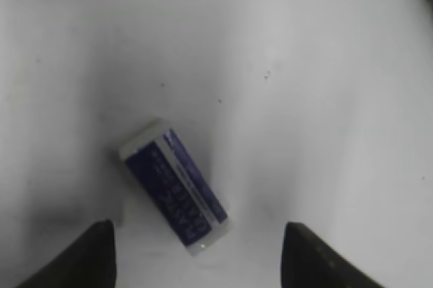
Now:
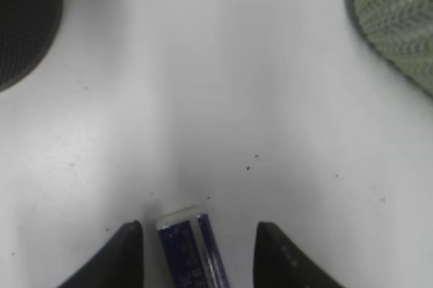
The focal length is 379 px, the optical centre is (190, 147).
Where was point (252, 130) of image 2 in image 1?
[276, 31]
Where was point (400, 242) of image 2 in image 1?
[376, 165]
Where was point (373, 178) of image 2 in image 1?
[372, 102]
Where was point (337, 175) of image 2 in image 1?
[342, 94]
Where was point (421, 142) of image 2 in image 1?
[422, 74]
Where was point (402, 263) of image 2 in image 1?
[371, 184]
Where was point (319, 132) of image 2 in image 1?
[338, 47]
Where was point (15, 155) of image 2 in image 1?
[2, 4]
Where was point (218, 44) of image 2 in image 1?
out of view
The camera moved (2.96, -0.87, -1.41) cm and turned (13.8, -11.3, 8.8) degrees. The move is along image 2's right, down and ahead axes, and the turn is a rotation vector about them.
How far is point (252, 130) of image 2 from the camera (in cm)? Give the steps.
In image 1: (276, 31)
Lens distortion: small
Corrected for the turn = (276, 31) rotated by (-13.8, 11.3, -8.8) degrees = (340, 104)
Shift in x = 340 - 252 = 88 px
Pixels from centre = 340 - 190 = 150 px
Depth = (focal length * move right - pixels from centre * move ahead) / shift = (379 * 2.96 - 150 * (-1.41)) / 88 = (1121.84 - (-211.5)) / 88 = 1333.34 / 88 = 15.2 cm
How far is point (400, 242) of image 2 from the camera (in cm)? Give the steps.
In image 1: (376, 165)
Lens distortion: small
Corrected for the turn = (376, 165) rotated by (-13.8, 11.3, -8.8) degrees = (498, 227)
Shift in x = 498 - 400 = 98 px
Pixels from centre = 498 - 190 = 308 px
Depth = (focal length * move right - pixels from centre * move ahead) / shift = (379 * 2.96 - 308 * (-1.41)) / 98 = (1121.84 - (-434.28)) / 98 = 1556.12 / 98 = 15.9 cm
